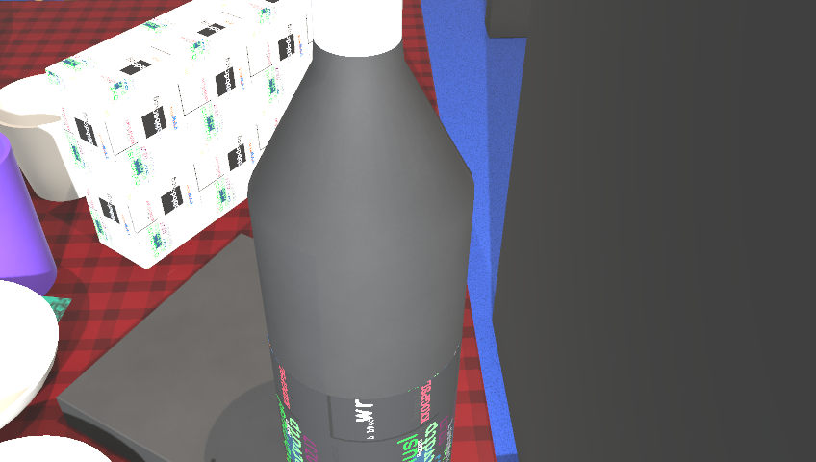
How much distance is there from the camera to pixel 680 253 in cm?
55.4

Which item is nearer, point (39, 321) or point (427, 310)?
point (427, 310)

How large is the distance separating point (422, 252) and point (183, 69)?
0.343m

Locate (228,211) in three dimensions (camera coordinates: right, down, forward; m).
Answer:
(-0.150, -0.017, 0.657)

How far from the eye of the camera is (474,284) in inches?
57.91

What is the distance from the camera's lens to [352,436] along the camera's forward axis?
13.36 inches

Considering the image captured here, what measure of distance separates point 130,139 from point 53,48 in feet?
1.355

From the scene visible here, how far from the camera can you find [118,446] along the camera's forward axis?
46.9cm

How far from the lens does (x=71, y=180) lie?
65.2 centimetres

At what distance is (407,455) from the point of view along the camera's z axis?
1.170 ft

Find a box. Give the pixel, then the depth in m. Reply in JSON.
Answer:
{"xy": [179, 115], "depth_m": 0.568}

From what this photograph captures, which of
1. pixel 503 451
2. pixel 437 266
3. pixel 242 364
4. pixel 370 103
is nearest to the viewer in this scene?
pixel 370 103

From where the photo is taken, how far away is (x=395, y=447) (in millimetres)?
348

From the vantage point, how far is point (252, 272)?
560mm

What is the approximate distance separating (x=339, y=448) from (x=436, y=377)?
0.182 ft

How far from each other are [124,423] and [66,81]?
226 millimetres

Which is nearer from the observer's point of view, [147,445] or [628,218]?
[147,445]

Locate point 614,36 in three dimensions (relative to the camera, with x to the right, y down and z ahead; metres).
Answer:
(0.181, -0.170, 0.687)
